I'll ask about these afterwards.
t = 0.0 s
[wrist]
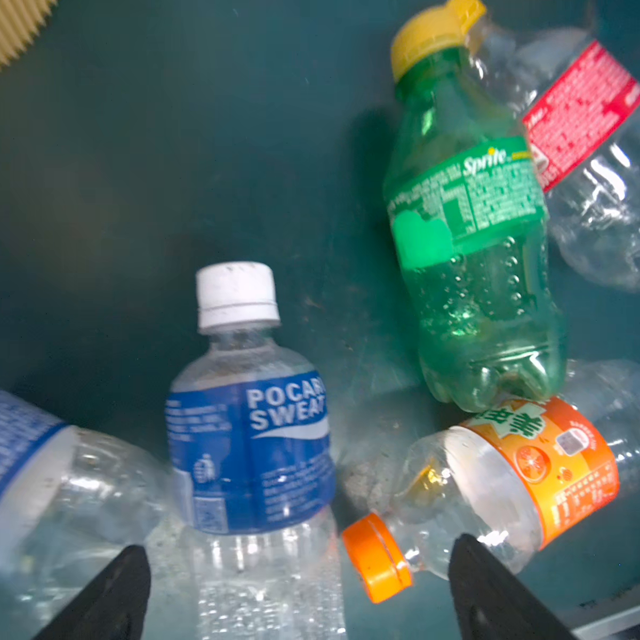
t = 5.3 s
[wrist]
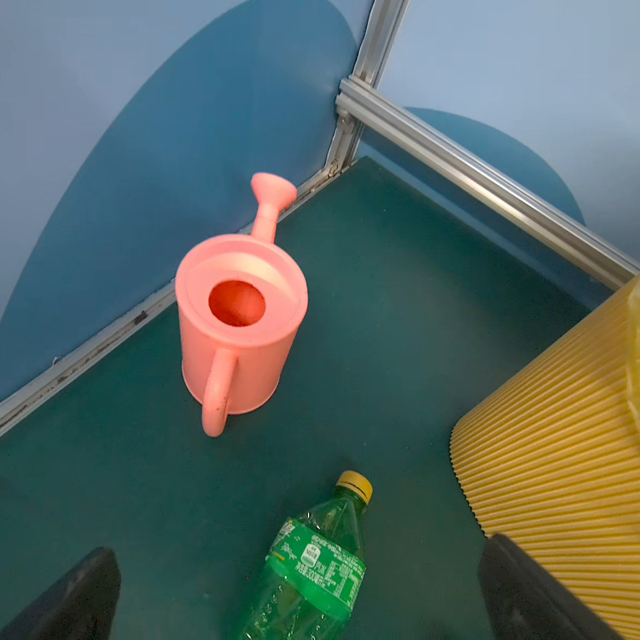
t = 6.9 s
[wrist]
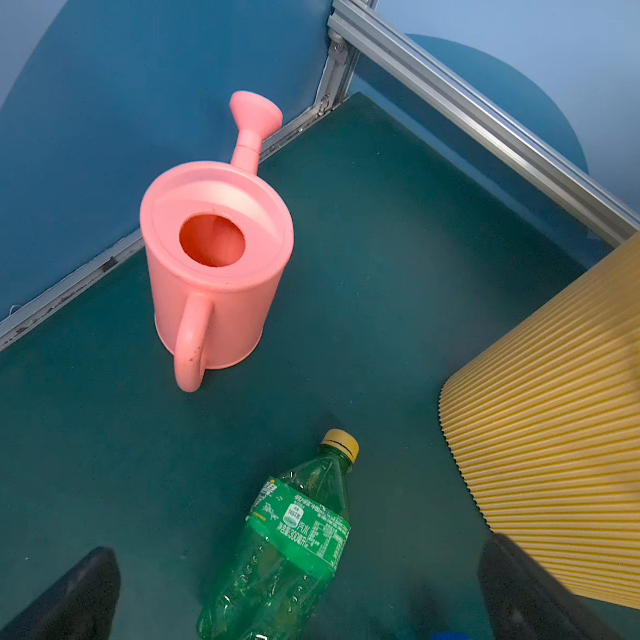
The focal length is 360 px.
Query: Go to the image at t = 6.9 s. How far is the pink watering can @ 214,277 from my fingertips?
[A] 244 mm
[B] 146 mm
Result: [B]
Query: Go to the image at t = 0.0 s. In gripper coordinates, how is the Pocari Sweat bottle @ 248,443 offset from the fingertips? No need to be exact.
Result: left: 13 mm / up: 10 mm / forward: 30 mm
